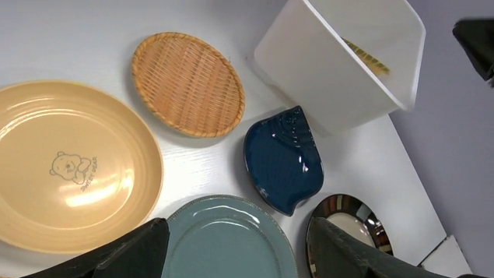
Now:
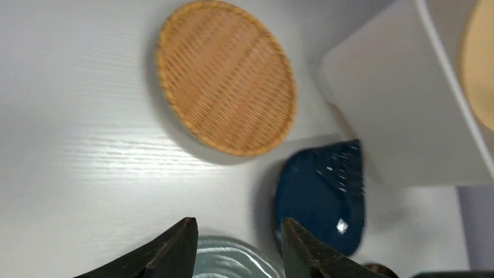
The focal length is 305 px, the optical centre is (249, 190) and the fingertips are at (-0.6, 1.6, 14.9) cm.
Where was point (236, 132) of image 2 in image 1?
[205, 122]
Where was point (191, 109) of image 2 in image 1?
[168, 112]
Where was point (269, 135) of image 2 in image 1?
[230, 118]
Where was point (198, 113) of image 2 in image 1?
[174, 114]
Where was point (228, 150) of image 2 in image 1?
[203, 135]
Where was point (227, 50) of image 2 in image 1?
[181, 65]
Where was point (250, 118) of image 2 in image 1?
[213, 110]
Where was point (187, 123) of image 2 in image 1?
[169, 122]
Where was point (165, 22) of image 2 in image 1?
[133, 57]
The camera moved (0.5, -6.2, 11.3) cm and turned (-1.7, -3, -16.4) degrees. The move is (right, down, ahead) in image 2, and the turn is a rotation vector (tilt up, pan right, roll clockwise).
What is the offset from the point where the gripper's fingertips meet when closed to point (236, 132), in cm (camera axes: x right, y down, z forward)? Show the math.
Match in image 1: (205, 122)
Lens distortion: small
Corrected for the turn = (205, 122) rotated by (1.7, 3, 16.4) degrees = (243, 105)
Disparity in y = 105 - 132 = -27 px
Pixels from centre = 105 - 190 = -85 px
Depth = (focal length × move down - pixels from centre × move ahead) / disparity = (305 × (-6.2) - (-85) × 11.3) / (-27) = (-1891 - (-960.5)) / (-27) = -930.5 / (-27) = 34.5 cm
Right of the camera = (x - centre x) × depth / focal length = (236 - 249) × 34.5 / 305 = -1.5 cm
Down from the camera = (y - centre y) × depth / focal length = (132 - 190) × 34.5 / 305 = -6.6 cm
Offset = (right, down, depth) - fingertips = (-1.5, -6.6, 34.5) - (-0.6, 1.6, 14.9) = (-0.9, -8.2, 19.6) cm
Would the fingertips close on that exact spot? no
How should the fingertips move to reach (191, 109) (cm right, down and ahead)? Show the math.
Match in image 1: (168, 112)
Lens distortion: small
Corrected for the turn = (168, 112) rotated by (1.7, 3, 16.4) degrees = (210, 86)
Disparity in y = 86 - 109 = -23 px
Pixels from centre = 86 - 190 = -104 px
Depth = (focal length × move down - pixels from centre × move ahead) / disparity = (305 × (-6.2) - (-104) × 11.3) / (-23) = (-1891 - (-1175.2)) / (-23) = -715.8 / (-23) = 31.1 cm
Right of the camera ≈ -6.0 cm
Down from the camera ≈ -8.4 cm
Offset = (right, down, depth) - fingertips = (-6.0, -8.4, 31.1) - (-0.6, 1.6, 14.9) = (-5.4, -10.0, 16.2) cm
Would the fingertips close on that exact spot? no
